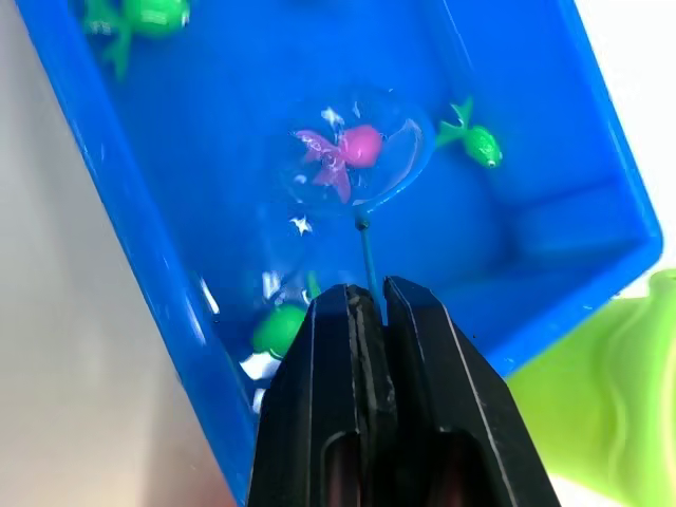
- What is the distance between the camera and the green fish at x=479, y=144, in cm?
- Close to 20.8cm.
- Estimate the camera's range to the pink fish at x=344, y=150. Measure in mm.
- About 174mm.
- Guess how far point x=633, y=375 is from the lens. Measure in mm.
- Its depth is about 147mm.
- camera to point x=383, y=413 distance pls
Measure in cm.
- 6.1cm.
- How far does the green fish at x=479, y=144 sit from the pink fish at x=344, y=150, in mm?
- Estimated: 77mm.
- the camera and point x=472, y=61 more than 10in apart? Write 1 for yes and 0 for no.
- 0
